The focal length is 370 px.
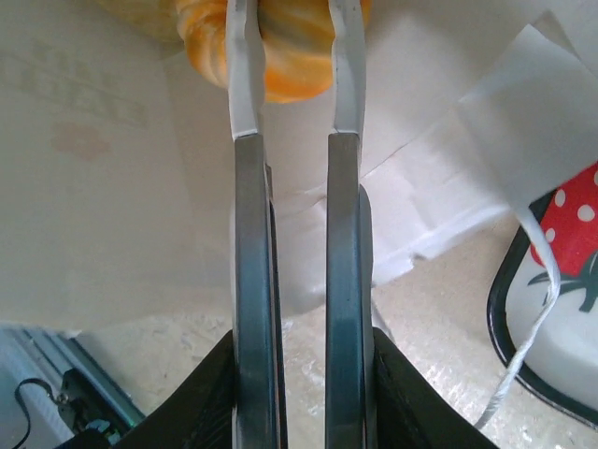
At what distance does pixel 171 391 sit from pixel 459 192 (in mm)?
302

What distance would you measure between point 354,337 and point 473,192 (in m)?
0.142

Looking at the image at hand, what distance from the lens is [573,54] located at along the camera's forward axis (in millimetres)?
161

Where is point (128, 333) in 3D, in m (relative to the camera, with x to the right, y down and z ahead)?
(-0.170, 0.110, 0.361)

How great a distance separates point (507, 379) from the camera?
0.570 feet

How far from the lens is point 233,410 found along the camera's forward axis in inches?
3.26

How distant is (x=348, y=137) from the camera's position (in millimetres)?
89

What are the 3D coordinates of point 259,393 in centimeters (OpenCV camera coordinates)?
(-0.8, 3.5, 7.6)

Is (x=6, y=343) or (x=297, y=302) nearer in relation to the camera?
(x=297, y=302)

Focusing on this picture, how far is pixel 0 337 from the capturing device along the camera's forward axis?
521 millimetres

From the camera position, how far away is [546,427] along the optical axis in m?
0.183

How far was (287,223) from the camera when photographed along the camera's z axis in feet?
0.812

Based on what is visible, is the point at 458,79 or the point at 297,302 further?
the point at 297,302

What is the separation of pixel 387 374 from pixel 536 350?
14.6 cm

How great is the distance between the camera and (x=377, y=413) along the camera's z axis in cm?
8.0

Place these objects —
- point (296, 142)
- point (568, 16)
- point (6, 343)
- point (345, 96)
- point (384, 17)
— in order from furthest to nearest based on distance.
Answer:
point (6, 343)
point (296, 142)
point (384, 17)
point (568, 16)
point (345, 96)

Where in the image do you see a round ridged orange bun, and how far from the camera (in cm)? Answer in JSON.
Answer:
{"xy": [294, 56], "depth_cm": 13.8}

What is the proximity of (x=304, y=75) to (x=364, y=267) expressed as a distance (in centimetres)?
9.4
